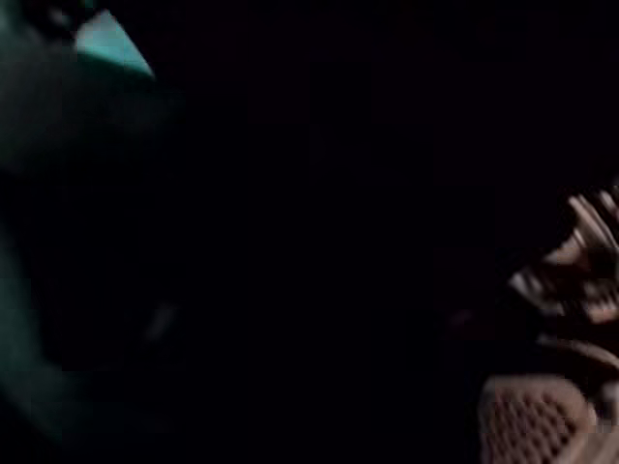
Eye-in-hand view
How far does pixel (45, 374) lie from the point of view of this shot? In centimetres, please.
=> 12
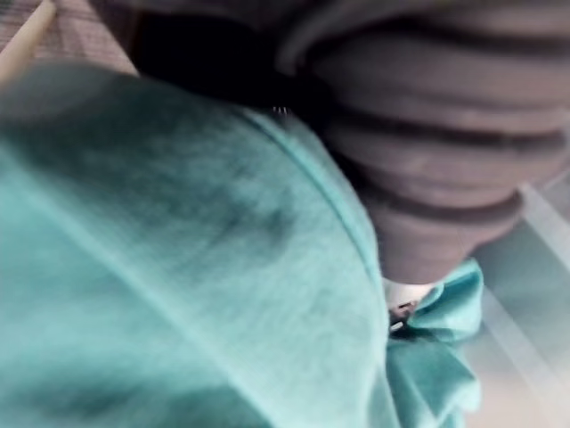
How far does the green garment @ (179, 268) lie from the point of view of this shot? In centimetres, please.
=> 4
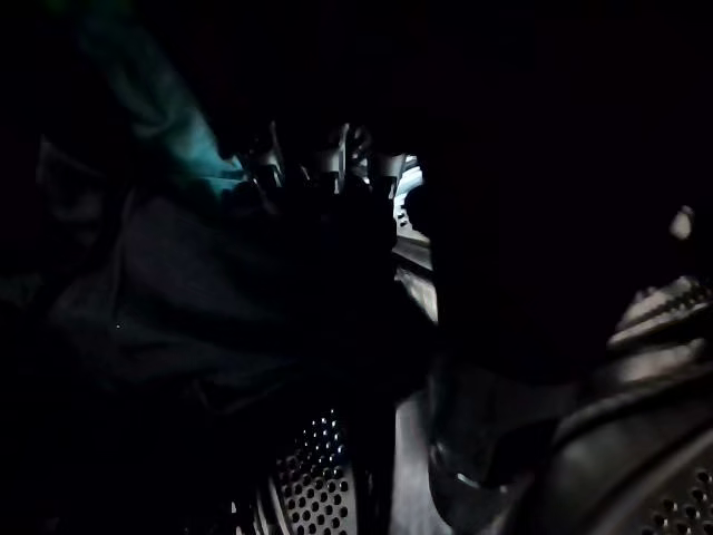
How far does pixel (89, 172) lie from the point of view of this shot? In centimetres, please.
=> 14
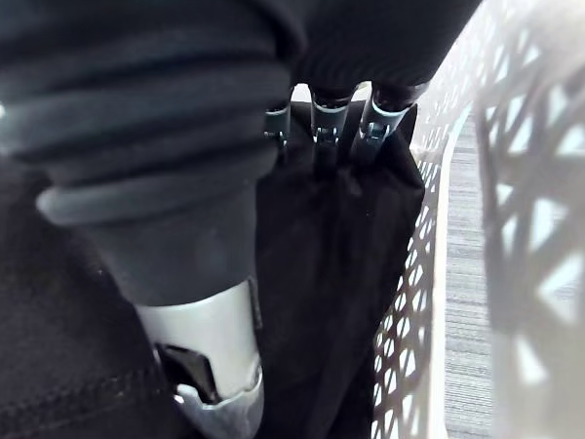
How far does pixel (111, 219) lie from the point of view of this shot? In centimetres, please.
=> 5
